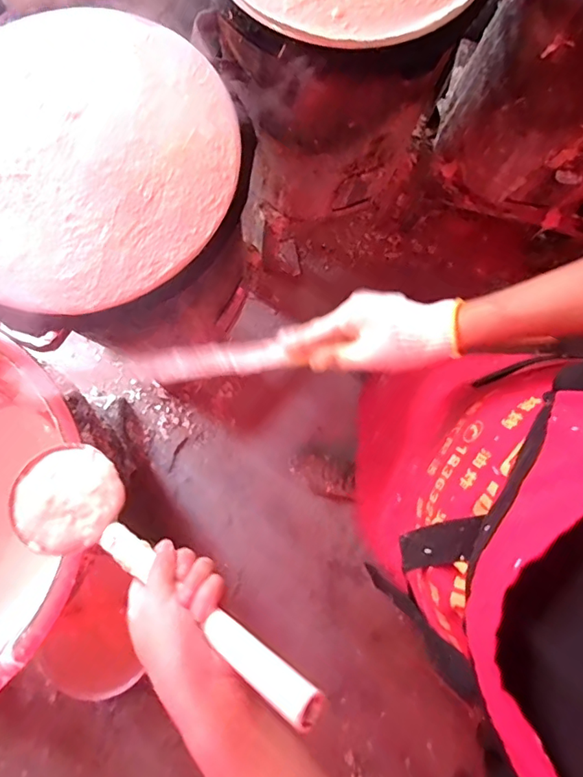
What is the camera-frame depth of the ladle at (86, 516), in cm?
37.0
